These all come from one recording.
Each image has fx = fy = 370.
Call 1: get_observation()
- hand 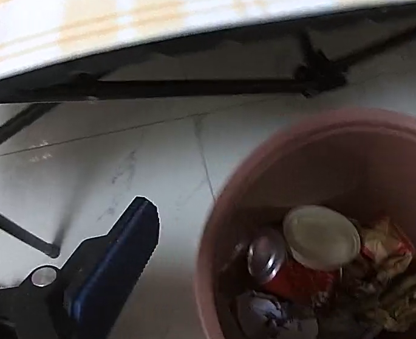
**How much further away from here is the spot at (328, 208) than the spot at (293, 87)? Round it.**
10 cm

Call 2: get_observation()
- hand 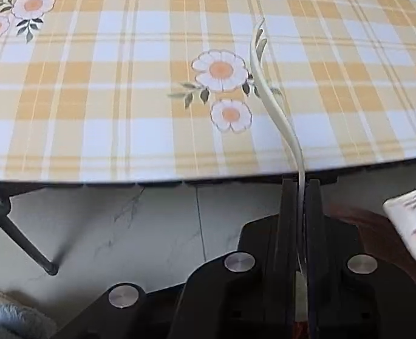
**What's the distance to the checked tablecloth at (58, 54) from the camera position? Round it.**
25 cm

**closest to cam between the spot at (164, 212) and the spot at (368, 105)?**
the spot at (368, 105)

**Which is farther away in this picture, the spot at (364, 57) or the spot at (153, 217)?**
the spot at (153, 217)

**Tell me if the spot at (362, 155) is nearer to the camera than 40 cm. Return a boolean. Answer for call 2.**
true

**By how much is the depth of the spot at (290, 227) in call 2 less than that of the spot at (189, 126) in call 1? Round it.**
57 cm

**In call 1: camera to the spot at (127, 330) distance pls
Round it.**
54 cm

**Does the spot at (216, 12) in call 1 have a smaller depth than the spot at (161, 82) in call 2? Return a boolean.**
true

